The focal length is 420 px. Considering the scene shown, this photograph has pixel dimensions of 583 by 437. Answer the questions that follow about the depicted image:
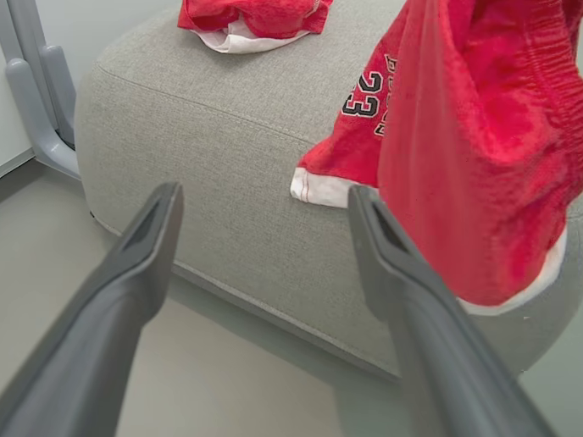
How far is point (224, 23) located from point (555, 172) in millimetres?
322

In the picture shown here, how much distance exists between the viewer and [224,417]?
0.507 metres

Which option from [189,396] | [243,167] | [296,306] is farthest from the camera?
[189,396]

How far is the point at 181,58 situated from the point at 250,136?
125 millimetres

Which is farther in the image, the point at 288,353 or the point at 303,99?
the point at 288,353

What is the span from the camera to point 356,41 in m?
0.436

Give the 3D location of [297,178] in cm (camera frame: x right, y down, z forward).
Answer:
(0.5, -3.5, 35.9)

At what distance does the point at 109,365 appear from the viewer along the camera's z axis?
6.5 centimetres

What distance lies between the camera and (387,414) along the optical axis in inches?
21.33

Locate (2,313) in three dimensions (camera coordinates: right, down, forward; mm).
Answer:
(-395, 133, 543)

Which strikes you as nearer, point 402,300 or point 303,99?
point 402,300

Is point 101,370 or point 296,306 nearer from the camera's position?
point 101,370

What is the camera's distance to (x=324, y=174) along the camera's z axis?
34.6 cm

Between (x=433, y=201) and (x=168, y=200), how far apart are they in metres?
0.177

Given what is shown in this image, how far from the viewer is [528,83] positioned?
0.212m

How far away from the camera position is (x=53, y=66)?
2.089 feet

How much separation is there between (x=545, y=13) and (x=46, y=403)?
0.816ft

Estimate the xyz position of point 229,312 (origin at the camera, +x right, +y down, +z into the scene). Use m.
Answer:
(-0.090, 0.133, 0.604)

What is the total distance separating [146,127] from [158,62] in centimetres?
7.2

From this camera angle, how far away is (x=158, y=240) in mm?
83

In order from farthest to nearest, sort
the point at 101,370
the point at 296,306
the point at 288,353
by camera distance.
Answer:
the point at 288,353
the point at 296,306
the point at 101,370

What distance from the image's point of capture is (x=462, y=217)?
0.733ft

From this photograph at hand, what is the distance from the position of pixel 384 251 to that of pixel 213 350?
519mm
